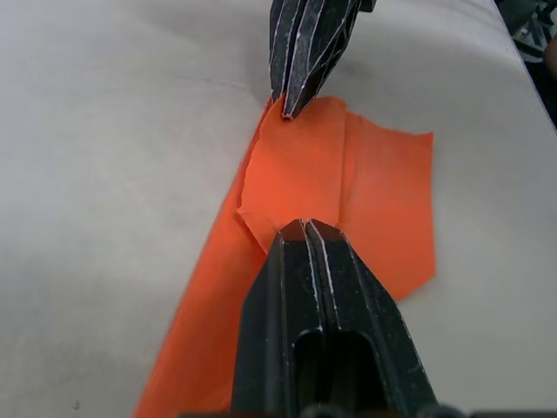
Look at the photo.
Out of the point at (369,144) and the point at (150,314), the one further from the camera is the point at (369,144).
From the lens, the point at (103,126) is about 11.3 cm away.
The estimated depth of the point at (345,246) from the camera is 7.4 cm.
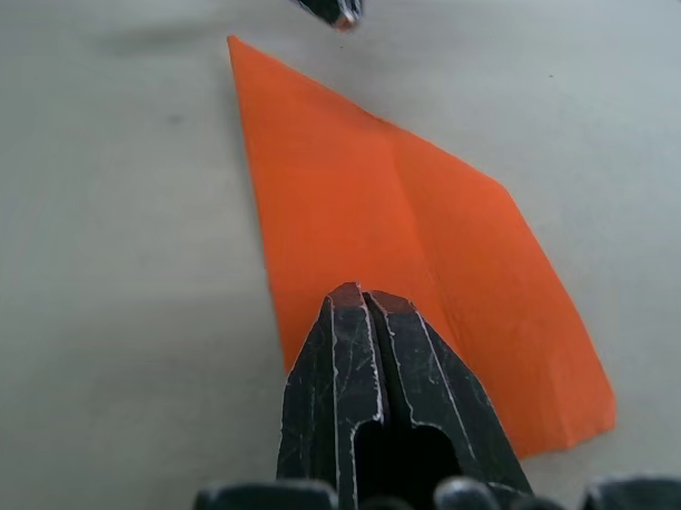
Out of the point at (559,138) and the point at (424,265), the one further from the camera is the point at (559,138).
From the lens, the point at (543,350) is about 9.9 cm away.
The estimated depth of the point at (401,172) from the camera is 12.6 cm.
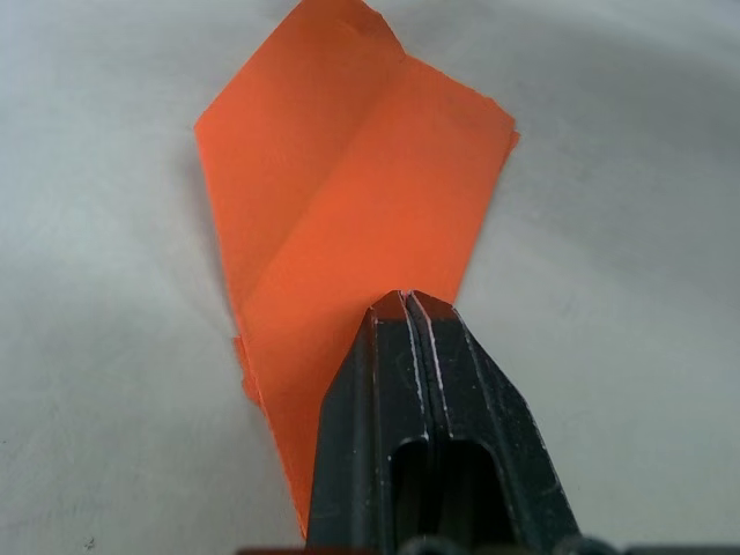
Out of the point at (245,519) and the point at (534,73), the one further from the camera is the point at (534,73).
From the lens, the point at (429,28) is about 16.7 cm away.
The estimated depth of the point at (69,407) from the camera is 8.6 cm.
